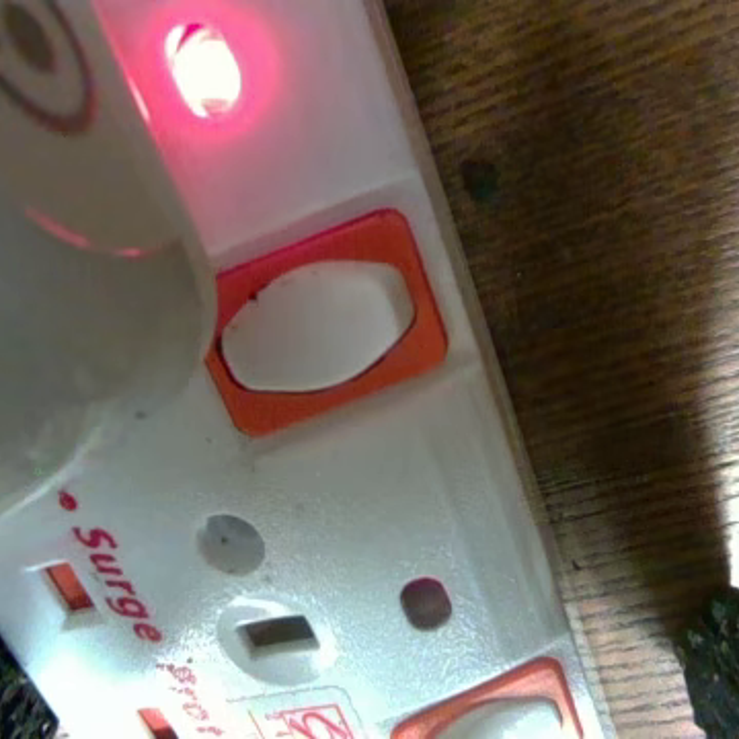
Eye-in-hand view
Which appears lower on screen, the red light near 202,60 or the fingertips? The fingertips.
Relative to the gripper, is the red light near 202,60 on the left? Yes.
